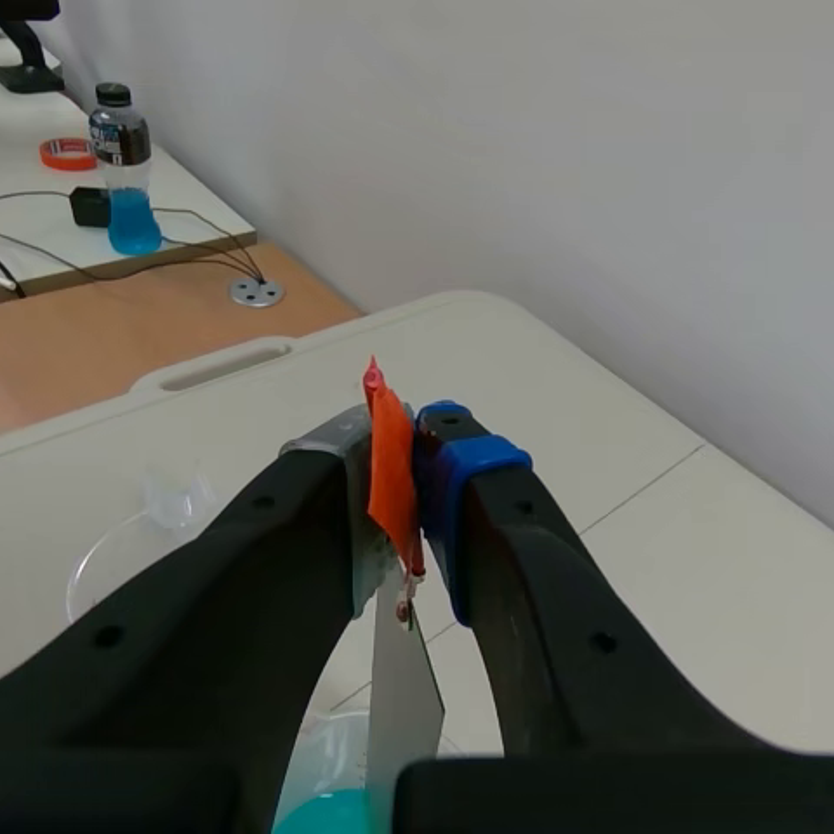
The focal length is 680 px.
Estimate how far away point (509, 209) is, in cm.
70.2
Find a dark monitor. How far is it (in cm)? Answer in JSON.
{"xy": [30, 77], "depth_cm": 127.8}
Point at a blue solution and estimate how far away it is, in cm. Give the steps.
Location: (134, 233)
Edges: (134, 190), (134, 254)
Size in pixels = 254 − 190 = 64 px
Physical size ≈ 8.8 cm
Distance = focal length × physical size ÷ size in pixels = 680 × 8.8 ÷ 64 = 93.5 cm
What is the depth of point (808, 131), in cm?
48.0
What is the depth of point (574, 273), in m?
0.675
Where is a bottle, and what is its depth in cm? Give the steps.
Location: (119, 129)
Edges: (111, 84), (139, 254)
Size in pixels = √((139 − 111)² + (254 − 84)²) = 172 px
Physical size ≈ 22.2 cm
Distance = focal length × physical size ÷ size in pixels = 680 × 22.2 ÷ 172 = 87.8 cm
